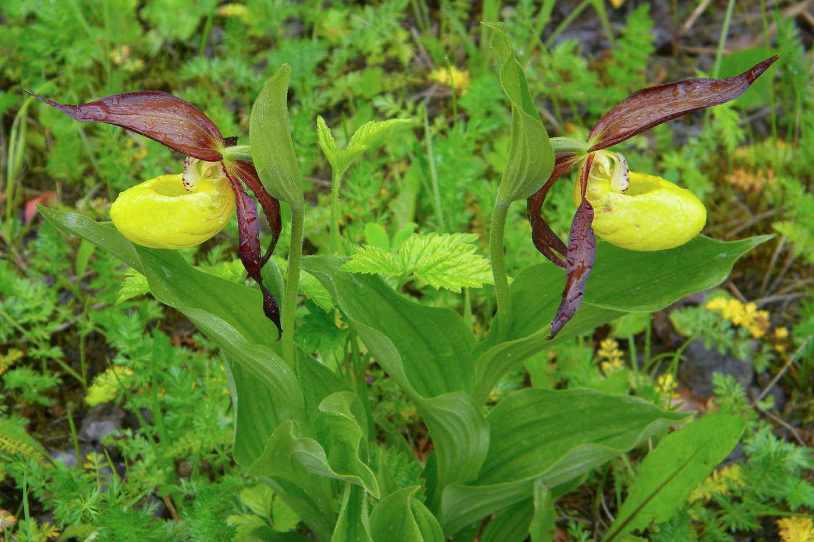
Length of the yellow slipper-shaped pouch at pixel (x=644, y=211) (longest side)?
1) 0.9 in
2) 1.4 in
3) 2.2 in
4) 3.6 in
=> 2) 1.4 in
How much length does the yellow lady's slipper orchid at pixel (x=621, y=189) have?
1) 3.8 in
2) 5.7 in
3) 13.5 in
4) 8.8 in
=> 1) 3.8 in
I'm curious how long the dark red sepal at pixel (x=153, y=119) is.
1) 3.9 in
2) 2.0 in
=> 2) 2.0 in
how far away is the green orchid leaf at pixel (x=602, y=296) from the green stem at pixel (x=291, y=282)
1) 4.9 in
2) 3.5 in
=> 2) 3.5 in
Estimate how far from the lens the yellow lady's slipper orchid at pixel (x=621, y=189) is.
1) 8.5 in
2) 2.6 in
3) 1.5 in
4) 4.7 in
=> 1) 8.5 in
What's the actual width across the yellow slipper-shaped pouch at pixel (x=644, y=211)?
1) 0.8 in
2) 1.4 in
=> 1) 0.8 in
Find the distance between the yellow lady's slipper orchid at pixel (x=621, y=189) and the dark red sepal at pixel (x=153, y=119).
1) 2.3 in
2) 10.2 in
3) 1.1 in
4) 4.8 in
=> 4) 4.8 in
